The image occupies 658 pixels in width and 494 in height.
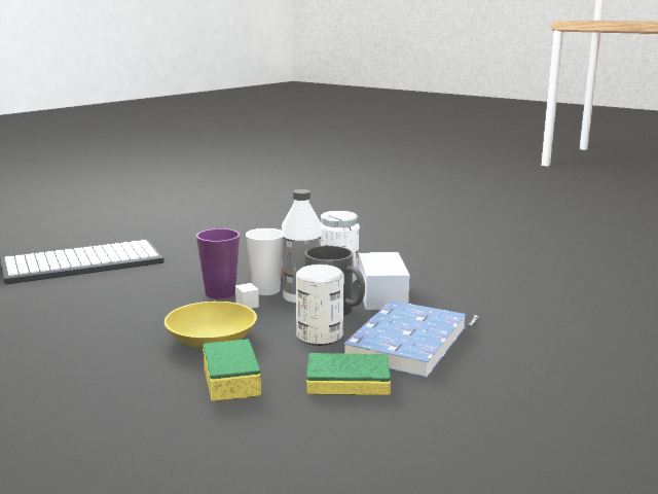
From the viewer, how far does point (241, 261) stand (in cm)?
154.3

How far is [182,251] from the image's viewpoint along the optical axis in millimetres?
1604

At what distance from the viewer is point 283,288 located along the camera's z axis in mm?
1355

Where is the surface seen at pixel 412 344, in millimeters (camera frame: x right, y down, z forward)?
(125, 144, 1115)

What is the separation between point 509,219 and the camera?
1.86 meters

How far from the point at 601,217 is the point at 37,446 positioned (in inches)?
57.78

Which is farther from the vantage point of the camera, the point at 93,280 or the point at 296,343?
the point at 93,280

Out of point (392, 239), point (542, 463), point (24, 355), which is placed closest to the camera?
point (542, 463)

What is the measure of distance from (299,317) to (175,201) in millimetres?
953

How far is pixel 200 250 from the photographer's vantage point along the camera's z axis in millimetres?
1323

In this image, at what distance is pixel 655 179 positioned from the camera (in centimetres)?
231.2

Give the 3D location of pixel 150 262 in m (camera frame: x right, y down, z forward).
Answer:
(-0.361, 0.032, 1.518)

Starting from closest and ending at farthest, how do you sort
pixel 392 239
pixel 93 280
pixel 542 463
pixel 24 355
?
pixel 542 463, pixel 24 355, pixel 93 280, pixel 392 239

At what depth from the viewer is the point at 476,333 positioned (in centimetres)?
121.2

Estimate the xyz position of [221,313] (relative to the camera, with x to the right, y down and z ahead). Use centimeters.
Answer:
(-17.7, 10.9, 123.4)

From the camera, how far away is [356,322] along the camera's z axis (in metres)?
1.25

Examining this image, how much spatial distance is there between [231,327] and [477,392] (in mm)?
411

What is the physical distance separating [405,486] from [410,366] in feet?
0.88

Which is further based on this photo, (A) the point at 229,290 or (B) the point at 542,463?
(A) the point at 229,290

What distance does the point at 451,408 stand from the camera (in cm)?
98.8

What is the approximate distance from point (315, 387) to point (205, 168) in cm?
152.4

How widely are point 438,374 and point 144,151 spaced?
1.88m

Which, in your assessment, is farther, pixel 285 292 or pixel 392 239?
pixel 392 239
